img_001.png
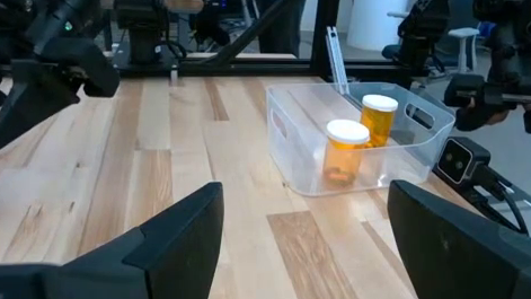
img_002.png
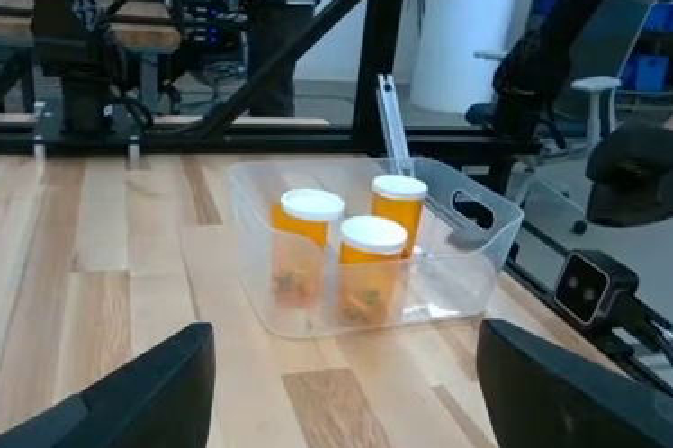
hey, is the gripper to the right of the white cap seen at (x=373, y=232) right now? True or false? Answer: False.
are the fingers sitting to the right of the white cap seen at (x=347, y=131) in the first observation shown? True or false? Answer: False.
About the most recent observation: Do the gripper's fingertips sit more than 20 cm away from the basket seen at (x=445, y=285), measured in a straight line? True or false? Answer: True.
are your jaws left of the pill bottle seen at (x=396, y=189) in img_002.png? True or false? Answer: True.
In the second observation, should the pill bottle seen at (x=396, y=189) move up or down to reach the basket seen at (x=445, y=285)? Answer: Down.
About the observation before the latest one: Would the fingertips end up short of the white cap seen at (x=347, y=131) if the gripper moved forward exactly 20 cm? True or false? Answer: True.
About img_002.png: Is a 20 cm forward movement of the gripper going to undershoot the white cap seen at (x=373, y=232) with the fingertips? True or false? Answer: True.
